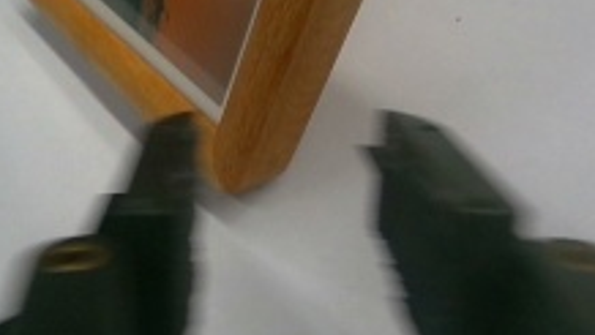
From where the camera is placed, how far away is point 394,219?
0.300ft

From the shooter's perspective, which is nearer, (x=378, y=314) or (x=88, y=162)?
(x=378, y=314)

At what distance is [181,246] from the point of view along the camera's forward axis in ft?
0.25

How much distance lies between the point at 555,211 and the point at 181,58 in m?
0.11

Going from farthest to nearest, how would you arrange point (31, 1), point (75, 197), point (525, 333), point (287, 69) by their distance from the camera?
point (31, 1) → point (75, 197) → point (287, 69) → point (525, 333)

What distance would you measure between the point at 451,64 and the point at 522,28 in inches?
1.21

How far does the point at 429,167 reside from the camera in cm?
8.5

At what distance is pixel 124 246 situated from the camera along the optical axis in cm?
7.2

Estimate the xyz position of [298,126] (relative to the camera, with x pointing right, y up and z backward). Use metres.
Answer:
(0.000, 0.011, -0.154)

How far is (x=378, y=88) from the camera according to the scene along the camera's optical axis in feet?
0.62

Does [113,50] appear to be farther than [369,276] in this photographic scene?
Yes

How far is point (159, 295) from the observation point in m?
0.07

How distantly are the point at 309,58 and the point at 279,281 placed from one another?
0.06 m

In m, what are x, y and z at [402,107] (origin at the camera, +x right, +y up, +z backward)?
(0.031, 0.018, -0.183)

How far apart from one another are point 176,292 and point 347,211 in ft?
0.30

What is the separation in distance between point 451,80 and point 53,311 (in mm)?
156

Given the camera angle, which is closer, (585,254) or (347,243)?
(585,254)

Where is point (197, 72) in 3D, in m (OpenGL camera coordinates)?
(-0.027, 0.026, -0.158)

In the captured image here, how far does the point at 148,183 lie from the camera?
0.08 metres

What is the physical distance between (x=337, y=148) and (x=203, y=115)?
0.135ft

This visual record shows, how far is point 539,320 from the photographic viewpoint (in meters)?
0.07

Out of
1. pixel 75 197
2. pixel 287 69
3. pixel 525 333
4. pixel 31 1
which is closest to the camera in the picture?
pixel 525 333

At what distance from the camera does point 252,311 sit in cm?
14.6
